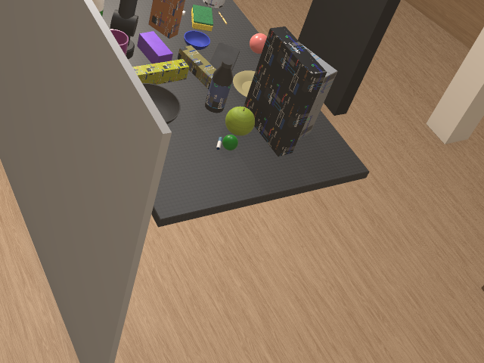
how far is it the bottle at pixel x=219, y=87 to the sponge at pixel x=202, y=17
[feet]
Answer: 1.4 ft
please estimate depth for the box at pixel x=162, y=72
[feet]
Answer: 6.3 ft
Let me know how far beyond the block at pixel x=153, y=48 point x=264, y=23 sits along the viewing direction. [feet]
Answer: 7.0 ft
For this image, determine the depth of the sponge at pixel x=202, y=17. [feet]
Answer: 7.2 ft
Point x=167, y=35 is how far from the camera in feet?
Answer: 6.9 ft
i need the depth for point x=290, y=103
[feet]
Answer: 5.8 ft
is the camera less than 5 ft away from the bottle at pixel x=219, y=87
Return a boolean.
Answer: False
